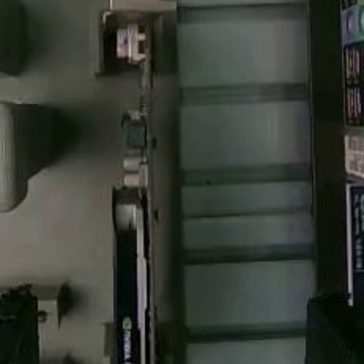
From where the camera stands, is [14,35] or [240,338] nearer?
[14,35]

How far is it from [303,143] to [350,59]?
0.050 m

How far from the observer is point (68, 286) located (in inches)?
12.05

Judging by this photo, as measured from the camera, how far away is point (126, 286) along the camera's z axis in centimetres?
23.2

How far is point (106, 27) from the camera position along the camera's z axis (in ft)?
0.837

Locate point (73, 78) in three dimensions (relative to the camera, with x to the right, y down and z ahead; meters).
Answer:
(-0.052, -0.050, 0.293)

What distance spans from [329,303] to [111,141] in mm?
169

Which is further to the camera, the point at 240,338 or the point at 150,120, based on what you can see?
the point at 240,338

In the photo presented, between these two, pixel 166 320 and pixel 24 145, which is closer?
pixel 24 145

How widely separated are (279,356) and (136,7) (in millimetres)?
212

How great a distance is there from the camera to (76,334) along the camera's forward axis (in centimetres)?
30.9

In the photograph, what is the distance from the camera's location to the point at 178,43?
0.300 meters

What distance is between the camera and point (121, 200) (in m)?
0.234

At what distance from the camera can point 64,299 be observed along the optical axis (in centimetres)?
30.6

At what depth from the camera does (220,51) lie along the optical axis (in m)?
0.302

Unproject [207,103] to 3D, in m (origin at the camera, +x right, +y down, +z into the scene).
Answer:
(0.012, -0.039, 0.305)

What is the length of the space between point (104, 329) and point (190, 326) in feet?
0.141

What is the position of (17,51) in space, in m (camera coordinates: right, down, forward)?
(-0.076, -0.061, 0.281)

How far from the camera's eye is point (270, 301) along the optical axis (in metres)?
0.320

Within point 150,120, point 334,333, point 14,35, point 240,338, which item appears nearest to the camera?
point 334,333

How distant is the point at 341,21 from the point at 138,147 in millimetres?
124

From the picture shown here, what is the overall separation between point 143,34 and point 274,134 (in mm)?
113

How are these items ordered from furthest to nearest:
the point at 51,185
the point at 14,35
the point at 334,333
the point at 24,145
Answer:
the point at 51,185, the point at 14,35, the point at 24,145, the point at 334,333
